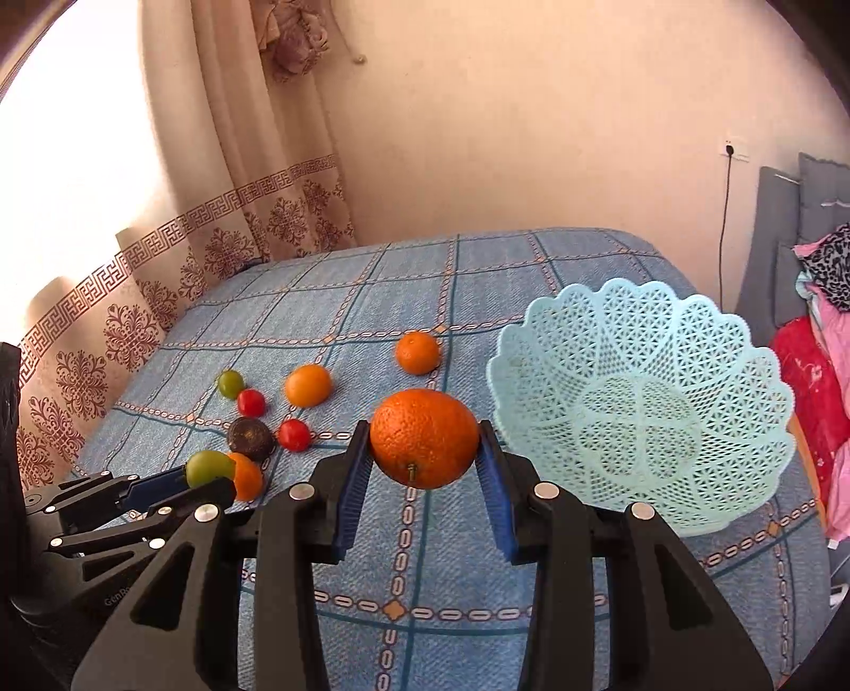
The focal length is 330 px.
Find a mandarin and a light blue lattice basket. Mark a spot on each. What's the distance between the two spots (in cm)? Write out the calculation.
Mandarin: at (423, 435), depth ≈ 10.1 cm
Light blue lattice basket: at (630, 392), depth ≈ 21.2 cm
Gap in the image plane ≈ 15.9 cm
Depth gap = 21.2 − 10.1 = 11.1 cm
Straight-line distance = √(gap in the image plane² + depth gap²) = √(15.9² + 11.1²) = 19.4 cm
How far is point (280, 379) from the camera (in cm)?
32.0
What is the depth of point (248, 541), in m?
0.06
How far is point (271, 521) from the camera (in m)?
0.07
